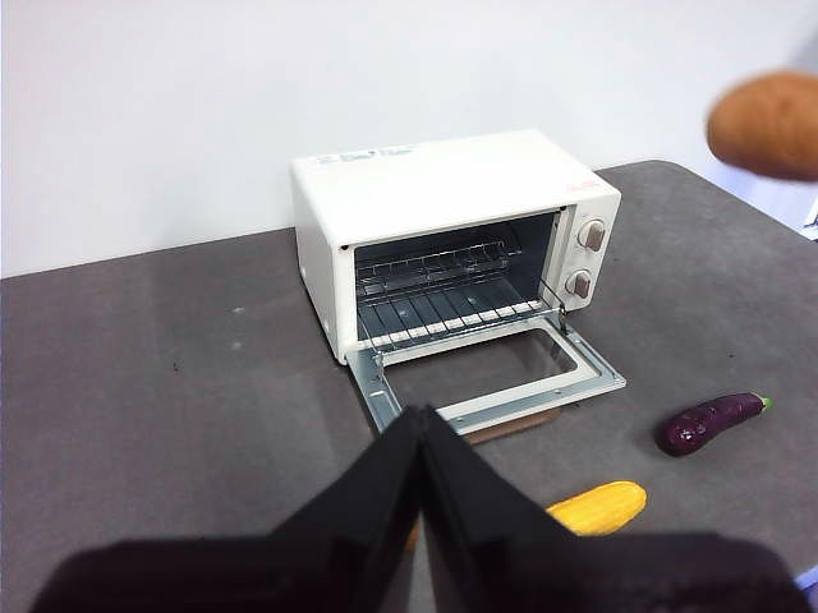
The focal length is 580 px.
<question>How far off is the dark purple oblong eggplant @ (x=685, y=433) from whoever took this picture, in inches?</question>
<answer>Approximately 24.7 in</answer>
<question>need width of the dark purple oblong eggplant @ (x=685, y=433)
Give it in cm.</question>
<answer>Approximately 3.7 cm</answer>
